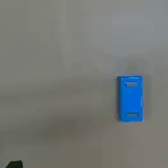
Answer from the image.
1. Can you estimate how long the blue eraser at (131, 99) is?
Approx. 11.0 centimetres
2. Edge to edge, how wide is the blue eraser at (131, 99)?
Approx. 5.9 centimetres
